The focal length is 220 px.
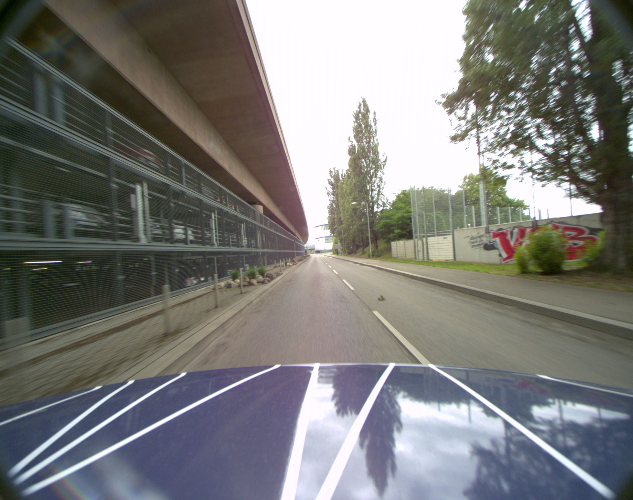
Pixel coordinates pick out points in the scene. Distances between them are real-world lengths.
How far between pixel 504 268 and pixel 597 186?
6.31 meters

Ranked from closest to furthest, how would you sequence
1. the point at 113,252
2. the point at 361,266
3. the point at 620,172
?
1. the point at 113,252
2. the point at 620,172
3. the point at 361,266

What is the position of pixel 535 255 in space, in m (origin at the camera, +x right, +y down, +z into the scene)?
(8.46, 0.14, 8.65)

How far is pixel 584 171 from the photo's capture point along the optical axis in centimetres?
737

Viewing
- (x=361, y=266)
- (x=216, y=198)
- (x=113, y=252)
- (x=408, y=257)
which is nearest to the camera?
(x=113, y=252)

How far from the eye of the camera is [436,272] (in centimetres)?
1234

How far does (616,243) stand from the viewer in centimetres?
710

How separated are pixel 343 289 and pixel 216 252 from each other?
747 centimetres

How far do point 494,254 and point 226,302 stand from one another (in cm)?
1701

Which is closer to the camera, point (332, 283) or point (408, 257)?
point (332, 283)

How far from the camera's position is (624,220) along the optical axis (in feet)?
22.8

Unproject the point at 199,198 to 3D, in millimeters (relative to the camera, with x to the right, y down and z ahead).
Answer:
(-5788, -2662, 10913)

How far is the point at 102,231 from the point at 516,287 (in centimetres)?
1332

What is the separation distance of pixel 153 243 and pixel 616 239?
15.2 meters

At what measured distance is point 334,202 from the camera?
3035 inches

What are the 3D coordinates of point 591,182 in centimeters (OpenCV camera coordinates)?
(897, -230, 727)

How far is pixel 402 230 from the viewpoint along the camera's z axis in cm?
3112

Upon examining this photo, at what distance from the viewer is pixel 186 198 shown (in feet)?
33.1

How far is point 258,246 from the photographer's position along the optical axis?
21991 millimetres

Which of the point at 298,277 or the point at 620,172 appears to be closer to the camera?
the point at 620,172

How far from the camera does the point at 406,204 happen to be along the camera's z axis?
31.6 metres

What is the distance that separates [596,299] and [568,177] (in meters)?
4.71

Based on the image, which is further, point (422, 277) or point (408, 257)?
point (408, 257)
